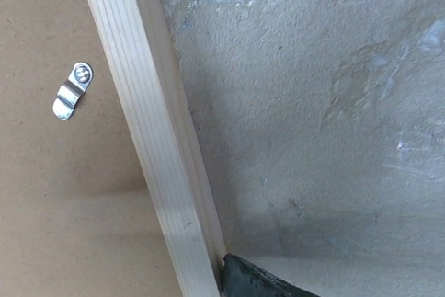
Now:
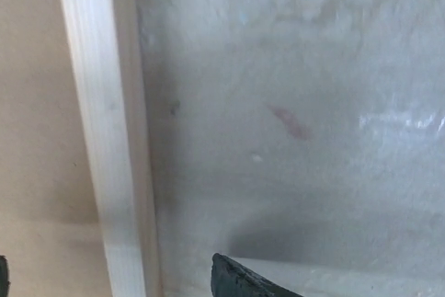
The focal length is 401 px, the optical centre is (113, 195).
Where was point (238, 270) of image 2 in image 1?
on the gripper
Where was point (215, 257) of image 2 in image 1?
on the gripper
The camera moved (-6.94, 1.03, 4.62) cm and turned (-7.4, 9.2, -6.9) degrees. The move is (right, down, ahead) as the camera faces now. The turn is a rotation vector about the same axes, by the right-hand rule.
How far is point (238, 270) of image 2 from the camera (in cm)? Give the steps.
Same point in image 1: it moves with the camera, so can't triangulate
Depth by eye ≈ 12.1 cm
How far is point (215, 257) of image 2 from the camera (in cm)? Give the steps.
Same point in image 1: it moves with the camera, so can't triangulate
Depth by eye ≈ 14.2 cm
